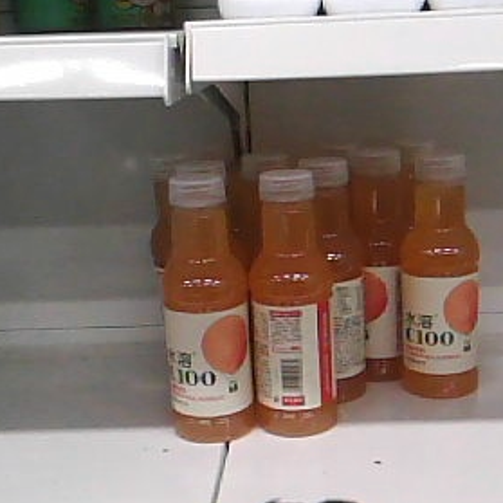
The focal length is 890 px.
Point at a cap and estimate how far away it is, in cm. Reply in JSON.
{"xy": [202, 188], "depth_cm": 62.5}
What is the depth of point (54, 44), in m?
0.469
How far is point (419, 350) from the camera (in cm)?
73.2
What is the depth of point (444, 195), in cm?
69.2
